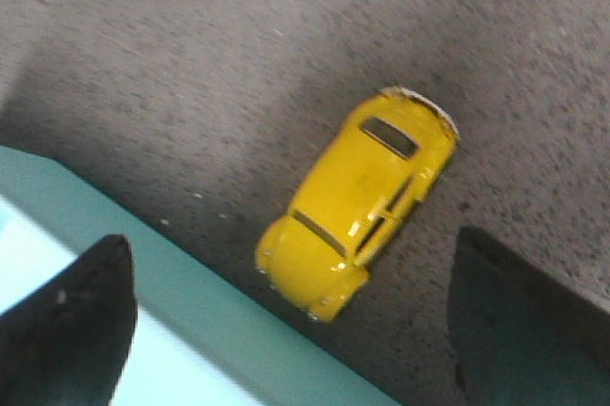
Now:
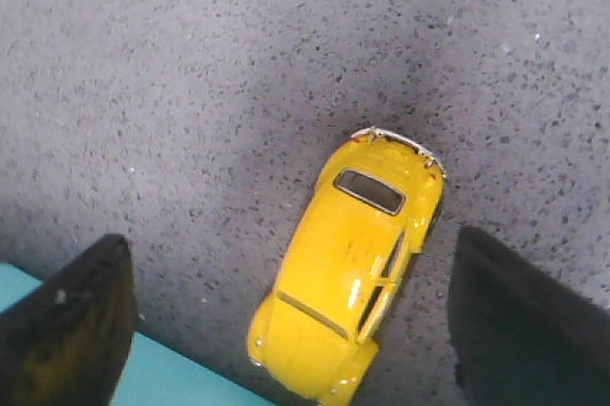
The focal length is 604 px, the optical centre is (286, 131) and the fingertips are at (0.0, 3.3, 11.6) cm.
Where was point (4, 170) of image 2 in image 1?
[65, 79]
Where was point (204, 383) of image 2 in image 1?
[211, 288]
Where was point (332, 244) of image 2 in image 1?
[346, 178]
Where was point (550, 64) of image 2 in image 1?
[569, 57]
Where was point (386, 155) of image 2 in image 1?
[409, 111]
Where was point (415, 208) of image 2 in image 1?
[426, 159]
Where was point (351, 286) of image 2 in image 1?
[356, 217]
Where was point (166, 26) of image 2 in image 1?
out of view
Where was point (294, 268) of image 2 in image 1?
[308, 196]
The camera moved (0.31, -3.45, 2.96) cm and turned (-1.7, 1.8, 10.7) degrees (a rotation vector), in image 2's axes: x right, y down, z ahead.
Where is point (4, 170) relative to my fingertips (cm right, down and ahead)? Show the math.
In image 1: (65, 79)
Lens distortion: small
With the camera's turn undone = (65, 79) rotated by (1.7, -1.8, -10.7) degrees = (35, 105)
Parallax in y = 105 - 170 = -65 px
Pixels from centre = 105 - 131 = -26 px
Depth = (focal length · move down - pixels from centre · move ahead) / parallax = (604 · (-3.45) - (-26) · 2.96) / (-65) = (-2083.8 - (-76.96)) / (-65) = -2006.84 / (-65) = 30.9 cm
Right of the camera ≈ -14.2 cm
Down from the camera ≈ 2.0 cm
From the fingertips = (right, down, depth) - fingertips = (-14.2, 2.0, 30.9) - (0.0, 3.3, 11.6) = (-14.2, -1.3, 19.3) cm
If I closed now, would that point be between the fingertips? no
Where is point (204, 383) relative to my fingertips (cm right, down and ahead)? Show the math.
In image 1: (211, 288)
Lens distortion: small
With the camera's turn undone = (211, 288) rotated by (1.7, -1.8, -10.7) degrees = (221, 283)
Parallax in y = 283 - 383 = -100 px
Pixels from centre = 283 - 131 = 152 px
Depth = (focal length · move down - pixels from centre · move ahead) / parallax = (604 · (-3.45) - 152 · 2.96) / (-100) = (-2083.8 - 449.92) / (-100) = -2533.72 / (-100) = 25.3 cm
Right of the camera ≈ -3.4 cm
Down from the camera ≈ 10.4 cm
From the fingertips = (right, down, depth) - fingertips = (-3.4, 10.4, 25.3) - (0.0, 3.3, 11.6) = (-3.4, 7.1, 13.7) cm
If I closed now, would that point be between the fingertips? no
